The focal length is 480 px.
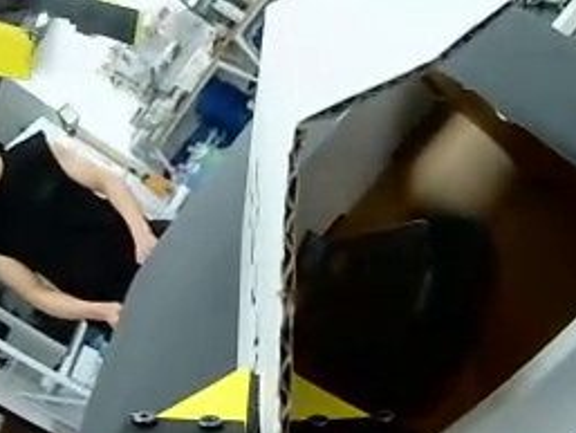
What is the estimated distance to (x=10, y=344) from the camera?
269.0 centimetres

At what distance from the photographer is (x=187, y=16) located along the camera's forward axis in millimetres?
4470

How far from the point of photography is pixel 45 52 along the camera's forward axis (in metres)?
4.702

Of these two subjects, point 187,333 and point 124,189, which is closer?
point 187,333

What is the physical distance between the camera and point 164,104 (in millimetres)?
4611

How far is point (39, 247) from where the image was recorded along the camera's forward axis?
128.9 cm

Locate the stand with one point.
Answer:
(386, 312)

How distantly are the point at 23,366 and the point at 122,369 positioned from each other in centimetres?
300.2

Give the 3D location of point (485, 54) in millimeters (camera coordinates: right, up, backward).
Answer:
(109, 87, -234)

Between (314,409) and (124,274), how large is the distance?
138.2 cm

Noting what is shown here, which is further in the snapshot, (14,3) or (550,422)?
(14,3)

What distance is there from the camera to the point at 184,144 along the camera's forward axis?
4.827 meters

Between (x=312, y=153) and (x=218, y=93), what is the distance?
4.428m

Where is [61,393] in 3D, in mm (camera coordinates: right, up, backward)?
(-1535, -1233, -2825)

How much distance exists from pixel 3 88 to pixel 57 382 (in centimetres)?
336.3

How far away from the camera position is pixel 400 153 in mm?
256

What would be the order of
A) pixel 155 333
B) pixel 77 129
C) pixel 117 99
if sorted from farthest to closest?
pixel 117 99, pixel 77 129, pixel 155 333

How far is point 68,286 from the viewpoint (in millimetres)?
1325
